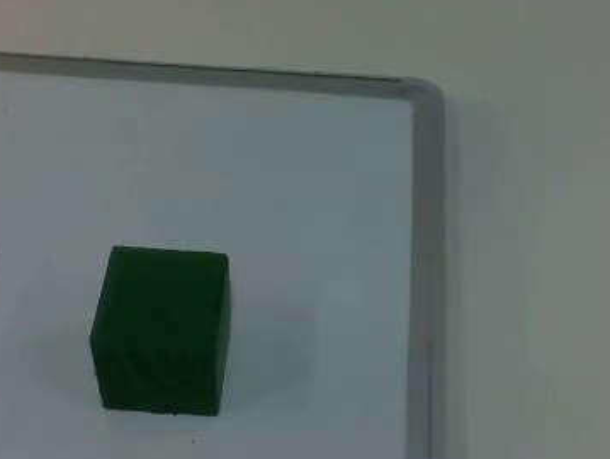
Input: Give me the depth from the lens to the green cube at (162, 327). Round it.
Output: about 16 in
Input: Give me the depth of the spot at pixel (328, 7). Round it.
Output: about 25 in
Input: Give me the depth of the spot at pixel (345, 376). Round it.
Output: about 18 in
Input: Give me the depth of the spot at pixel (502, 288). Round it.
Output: about 19 in
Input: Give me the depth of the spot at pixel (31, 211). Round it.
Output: about 20 in
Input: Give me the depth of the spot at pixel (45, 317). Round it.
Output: about 18 in
